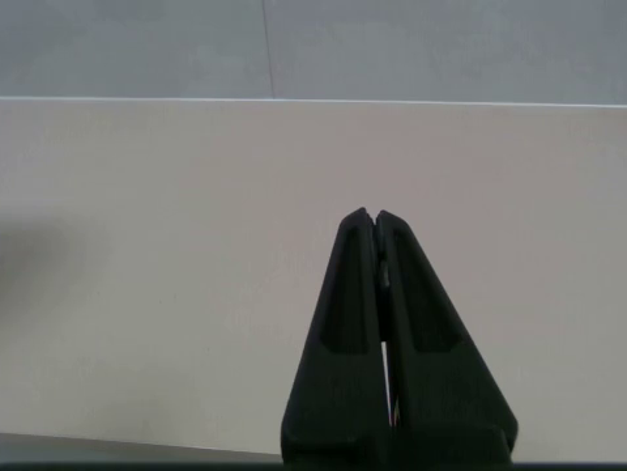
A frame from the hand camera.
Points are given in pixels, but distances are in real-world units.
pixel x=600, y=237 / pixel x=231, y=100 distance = 0.602 metres
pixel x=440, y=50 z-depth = 0.668 metres
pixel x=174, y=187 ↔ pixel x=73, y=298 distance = 0.180 metres
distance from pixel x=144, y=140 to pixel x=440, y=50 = 0.477 metres
